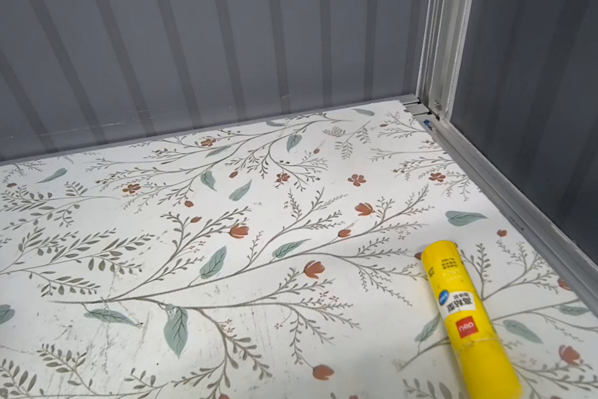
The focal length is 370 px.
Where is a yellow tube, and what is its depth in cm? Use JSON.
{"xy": [488, 373], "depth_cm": 18.5}
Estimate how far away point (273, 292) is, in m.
0.254
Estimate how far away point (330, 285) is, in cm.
25.6
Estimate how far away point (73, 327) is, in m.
0.241
